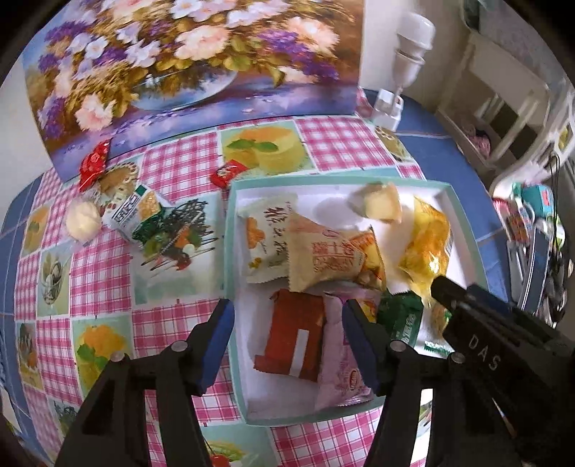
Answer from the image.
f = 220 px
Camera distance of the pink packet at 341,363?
It's 5.6 inches away.

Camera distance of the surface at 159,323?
It's 7.4 inches away.

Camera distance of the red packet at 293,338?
It's 6.5 inches away.

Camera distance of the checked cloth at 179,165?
It's 10.5 inches away.

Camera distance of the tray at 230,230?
It's 8.0 inches away.

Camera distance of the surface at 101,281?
It's 7.8 inches away.

